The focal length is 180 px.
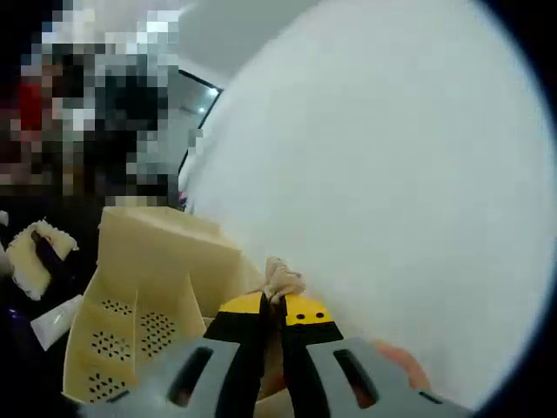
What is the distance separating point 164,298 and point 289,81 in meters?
0.549

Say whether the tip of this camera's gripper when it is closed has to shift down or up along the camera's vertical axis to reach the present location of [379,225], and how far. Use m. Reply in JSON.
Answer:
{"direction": "up", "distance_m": 0.042}

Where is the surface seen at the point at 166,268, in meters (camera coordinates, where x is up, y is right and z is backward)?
(-0.084, -0.154, -0.215)

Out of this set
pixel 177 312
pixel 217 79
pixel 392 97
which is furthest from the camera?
pixel 217 79

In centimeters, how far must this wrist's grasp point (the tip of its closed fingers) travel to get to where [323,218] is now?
8.0

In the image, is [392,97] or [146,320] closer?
[392,97]

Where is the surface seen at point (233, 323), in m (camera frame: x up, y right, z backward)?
(-0.052, -0.020, -0.070)

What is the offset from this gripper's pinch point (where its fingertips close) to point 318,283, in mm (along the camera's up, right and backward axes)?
(-14, 28, -30)

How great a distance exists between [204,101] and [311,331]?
2928mm

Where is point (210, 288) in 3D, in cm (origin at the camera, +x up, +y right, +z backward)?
(-12.3, -10.2, -25.0)

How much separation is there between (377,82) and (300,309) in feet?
0.868

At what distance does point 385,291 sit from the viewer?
10.7 centimetres

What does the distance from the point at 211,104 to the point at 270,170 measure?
8.708ft

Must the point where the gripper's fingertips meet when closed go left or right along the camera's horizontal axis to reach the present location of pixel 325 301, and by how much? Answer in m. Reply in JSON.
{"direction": "right", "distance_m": 0.032}

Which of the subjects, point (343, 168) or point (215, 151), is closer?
point (343, 168)

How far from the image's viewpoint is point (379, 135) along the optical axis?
15.7cm

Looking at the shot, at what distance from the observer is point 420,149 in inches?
4.55

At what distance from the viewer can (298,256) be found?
19.1 cm

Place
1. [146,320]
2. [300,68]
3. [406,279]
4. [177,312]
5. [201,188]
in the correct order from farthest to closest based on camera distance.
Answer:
[201,188], [300,68], [177,312], [146,320], [406,279]

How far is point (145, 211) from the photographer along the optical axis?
0.794ft

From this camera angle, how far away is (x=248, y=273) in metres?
0.230

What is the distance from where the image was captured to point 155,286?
0.679ft

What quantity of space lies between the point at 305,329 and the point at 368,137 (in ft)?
0.601

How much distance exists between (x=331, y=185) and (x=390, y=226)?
0.083m

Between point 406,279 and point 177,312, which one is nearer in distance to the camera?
point 406,279

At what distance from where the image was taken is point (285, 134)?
309 millimetres

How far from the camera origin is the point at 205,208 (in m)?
0.546
